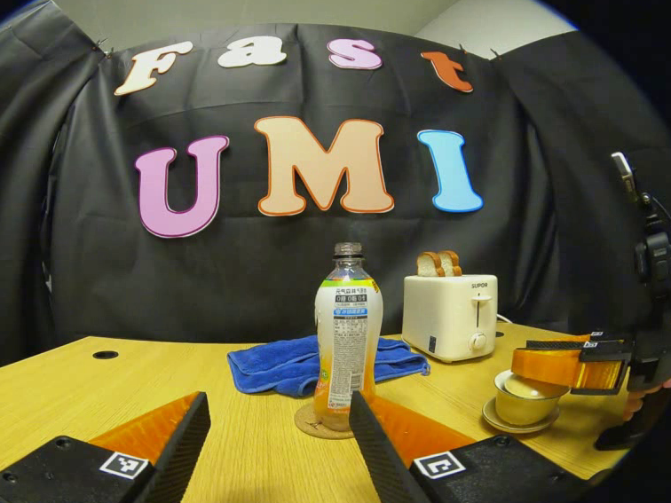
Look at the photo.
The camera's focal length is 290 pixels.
the spot at pixel (235,231) depth value: 641 millimetres
round coaster in frame: Yes
measured depth of the spot at pixel (294,148): 673 millimetres
